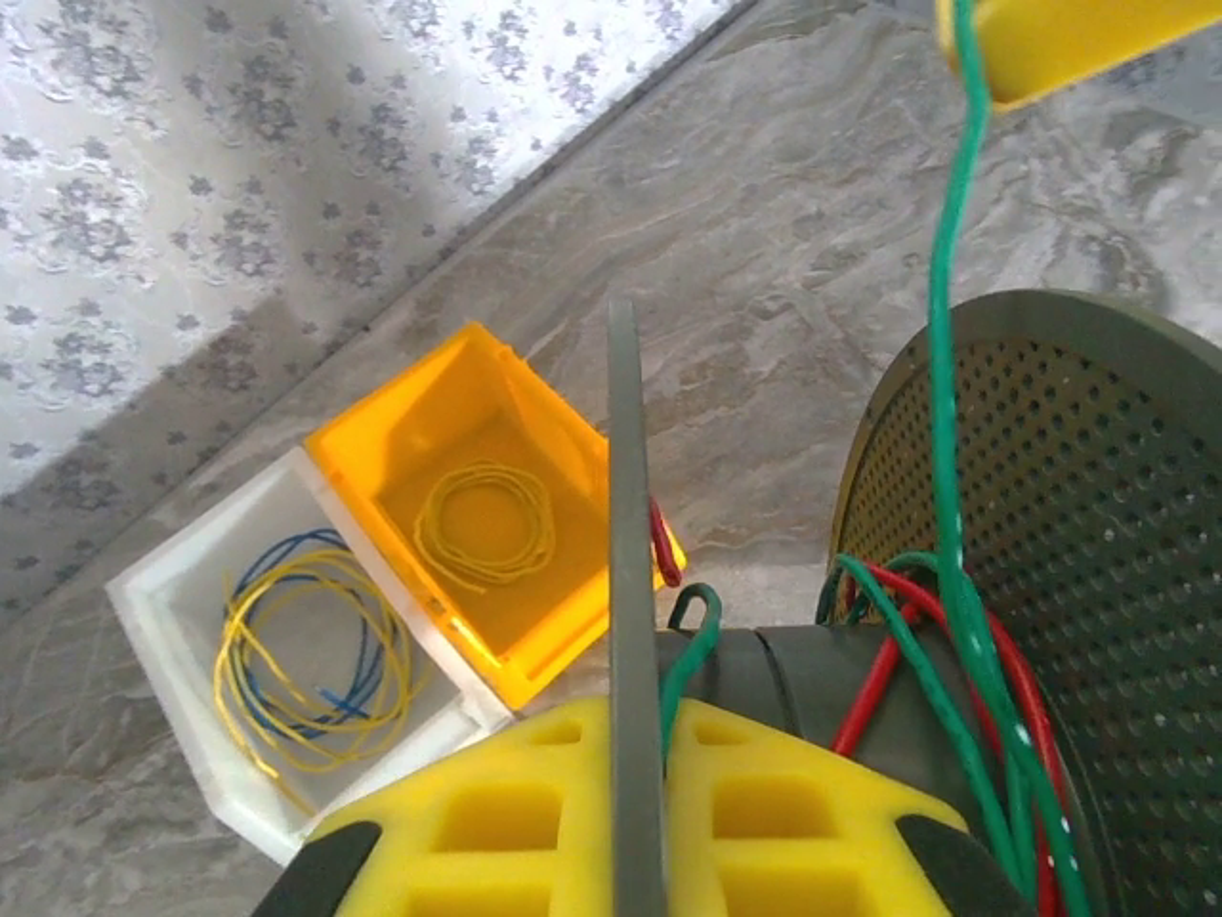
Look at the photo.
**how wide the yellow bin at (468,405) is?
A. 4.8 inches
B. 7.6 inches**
A

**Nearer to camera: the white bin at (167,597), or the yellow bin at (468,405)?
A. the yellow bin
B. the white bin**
B

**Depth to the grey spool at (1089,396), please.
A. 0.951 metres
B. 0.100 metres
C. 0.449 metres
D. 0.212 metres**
B

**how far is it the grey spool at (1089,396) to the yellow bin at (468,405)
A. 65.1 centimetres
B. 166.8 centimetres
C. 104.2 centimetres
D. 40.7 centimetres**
D

